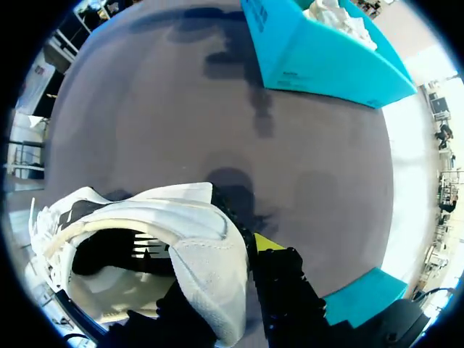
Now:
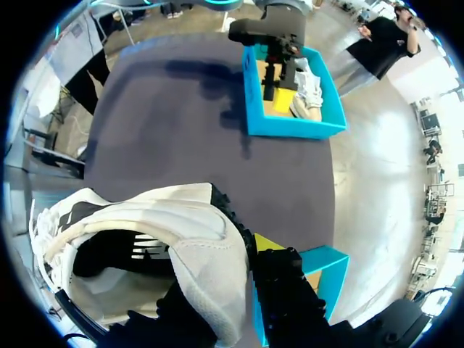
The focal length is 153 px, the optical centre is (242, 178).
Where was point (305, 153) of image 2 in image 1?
[361, 128]
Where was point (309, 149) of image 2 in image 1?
[365, 122]
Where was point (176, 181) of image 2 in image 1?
[126, 192]
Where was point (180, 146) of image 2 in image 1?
[131, 123]
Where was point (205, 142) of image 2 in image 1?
[175, 107]
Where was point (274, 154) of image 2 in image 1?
[317, 125]
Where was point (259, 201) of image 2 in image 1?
[294, 223]
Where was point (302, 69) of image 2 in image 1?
[333, 9]
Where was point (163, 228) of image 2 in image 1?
on the gripper
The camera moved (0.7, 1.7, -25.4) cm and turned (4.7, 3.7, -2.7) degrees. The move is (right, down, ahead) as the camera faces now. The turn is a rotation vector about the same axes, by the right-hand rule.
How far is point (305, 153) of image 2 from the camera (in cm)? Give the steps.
In image 1: (361, 128)
Lens distortion: too large to triangulate
Depth ≈ 50.5 cm
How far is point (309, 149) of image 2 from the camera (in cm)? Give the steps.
In image 1: (365, 122)
Lens distortion: too large to triangulate
Depth ≈ 51.0 cm
